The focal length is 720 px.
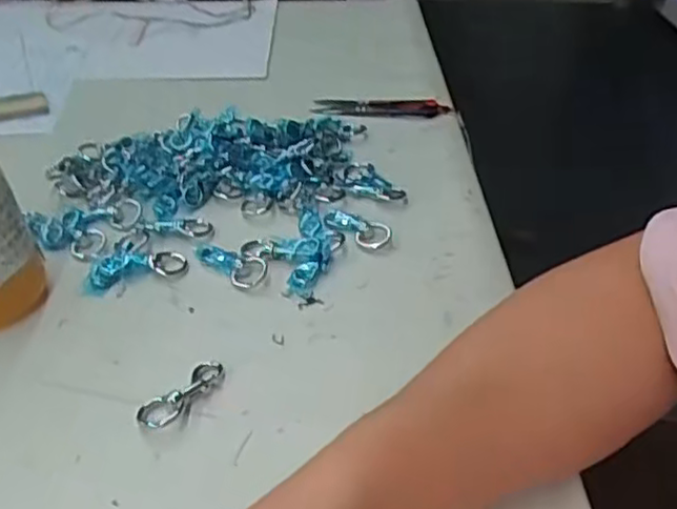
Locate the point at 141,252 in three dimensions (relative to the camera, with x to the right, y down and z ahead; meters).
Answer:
(-0.123, -0.001, 0.450)

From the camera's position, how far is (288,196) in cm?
49.4

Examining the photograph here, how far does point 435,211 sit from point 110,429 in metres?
0.25

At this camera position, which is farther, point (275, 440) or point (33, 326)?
point (33, 326)

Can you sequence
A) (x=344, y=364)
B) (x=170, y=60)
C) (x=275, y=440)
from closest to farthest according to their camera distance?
(x=275, y=440)
(x=344, y=364)
(x=170, y=60)

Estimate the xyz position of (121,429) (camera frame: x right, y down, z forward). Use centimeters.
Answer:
(-10.3, 8.3, 34.2)

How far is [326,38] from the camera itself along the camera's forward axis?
757mm

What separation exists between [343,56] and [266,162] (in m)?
0.27

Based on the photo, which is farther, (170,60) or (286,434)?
(170,60)

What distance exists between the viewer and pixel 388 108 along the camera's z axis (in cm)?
60.9

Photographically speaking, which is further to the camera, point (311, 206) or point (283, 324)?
point (311, 206)

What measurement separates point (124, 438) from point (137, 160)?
10.02 inches

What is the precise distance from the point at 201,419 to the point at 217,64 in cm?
49.0

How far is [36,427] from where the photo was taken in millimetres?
345

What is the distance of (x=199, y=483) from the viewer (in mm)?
321

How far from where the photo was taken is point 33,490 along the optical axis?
0.32 meters

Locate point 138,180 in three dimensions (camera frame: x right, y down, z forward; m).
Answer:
(-0.141, -0.052, 0.507)

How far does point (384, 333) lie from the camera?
39.8cm

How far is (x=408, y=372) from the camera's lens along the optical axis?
0.37 metres

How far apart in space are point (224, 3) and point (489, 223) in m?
0.50

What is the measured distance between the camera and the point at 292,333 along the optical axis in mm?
396

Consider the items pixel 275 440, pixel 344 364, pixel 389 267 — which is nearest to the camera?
pixel 275 440

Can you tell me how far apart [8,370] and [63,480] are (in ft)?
0.27
